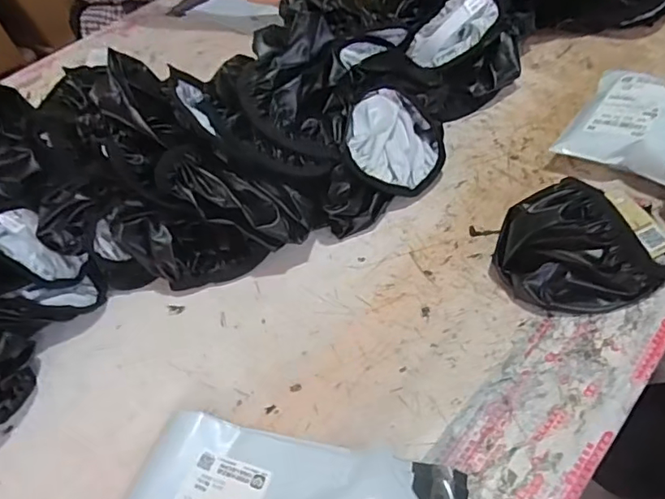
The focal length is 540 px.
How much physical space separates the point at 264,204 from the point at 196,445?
0.273m

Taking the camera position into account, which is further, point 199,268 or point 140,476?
point 199,268

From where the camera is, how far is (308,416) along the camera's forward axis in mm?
524

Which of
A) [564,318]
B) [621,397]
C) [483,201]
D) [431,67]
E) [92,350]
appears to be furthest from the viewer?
[431,67]

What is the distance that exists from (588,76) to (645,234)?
0.367 m

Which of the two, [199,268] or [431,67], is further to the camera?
[431,67]

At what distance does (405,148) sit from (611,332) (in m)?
0.334

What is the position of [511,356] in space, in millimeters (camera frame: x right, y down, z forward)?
(182, 109, 534)

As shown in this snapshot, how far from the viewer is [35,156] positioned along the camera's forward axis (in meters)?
0.708

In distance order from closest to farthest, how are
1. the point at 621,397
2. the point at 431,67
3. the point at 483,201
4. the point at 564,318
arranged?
the point at 621,397 < the point at 564,318 < the point at 483,201 < the point at 431,67

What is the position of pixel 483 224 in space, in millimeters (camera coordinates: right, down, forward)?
(188, -30, 669)

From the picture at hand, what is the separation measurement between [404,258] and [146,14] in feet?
3.023

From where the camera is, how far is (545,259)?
55.5 cm

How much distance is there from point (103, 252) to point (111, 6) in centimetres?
99.5

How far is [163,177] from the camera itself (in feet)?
2.060

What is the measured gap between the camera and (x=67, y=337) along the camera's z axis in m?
0.641

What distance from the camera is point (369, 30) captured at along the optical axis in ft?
2.686

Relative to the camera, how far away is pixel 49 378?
23.89 inches

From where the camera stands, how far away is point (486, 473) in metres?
0.456

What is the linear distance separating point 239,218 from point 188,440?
242 millimetres

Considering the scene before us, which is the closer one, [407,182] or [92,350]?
[92,350]

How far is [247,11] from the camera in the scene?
3.841 feet

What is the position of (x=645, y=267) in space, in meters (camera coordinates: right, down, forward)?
(0.320, 0.018, 0.532)
